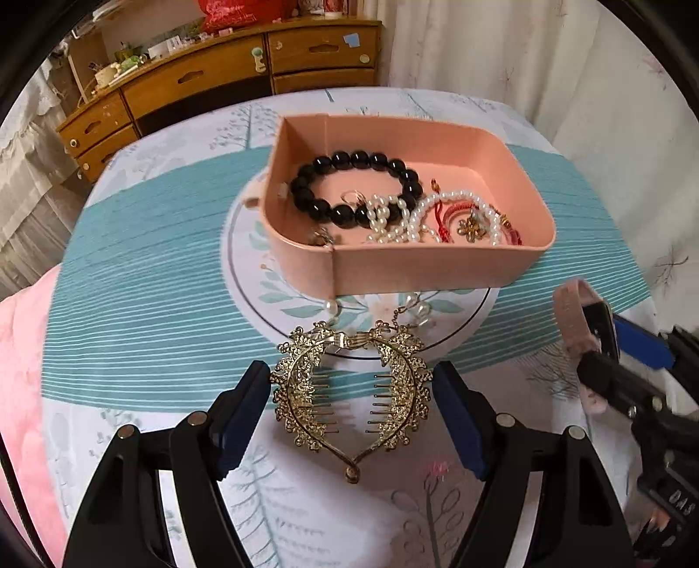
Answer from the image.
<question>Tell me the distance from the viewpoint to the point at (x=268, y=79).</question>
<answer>23.8 in</answer>
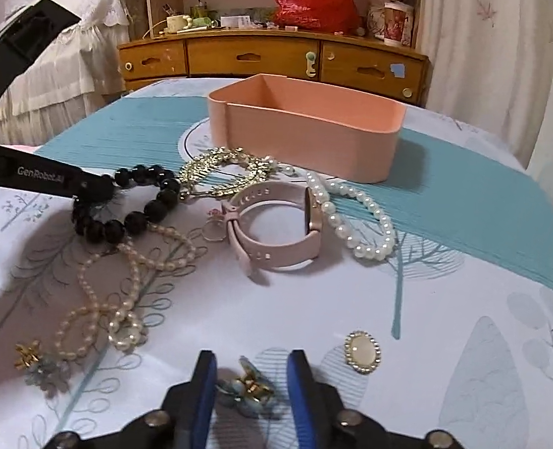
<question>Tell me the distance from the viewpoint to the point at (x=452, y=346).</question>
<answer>5.1 in</answer>
